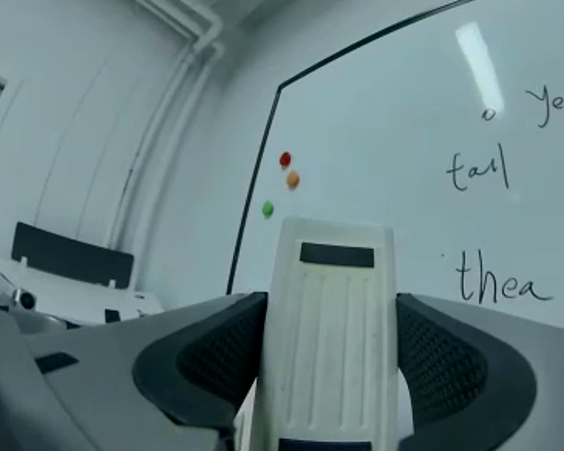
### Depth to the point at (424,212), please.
227 millimetres

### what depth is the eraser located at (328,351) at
86 millimetres

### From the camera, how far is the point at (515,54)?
139 millimetres

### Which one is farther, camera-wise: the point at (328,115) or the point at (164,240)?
the point at (164,240)

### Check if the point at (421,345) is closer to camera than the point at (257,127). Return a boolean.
true

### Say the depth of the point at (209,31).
1455 millimetres

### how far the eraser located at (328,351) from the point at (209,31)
2138 millimetres

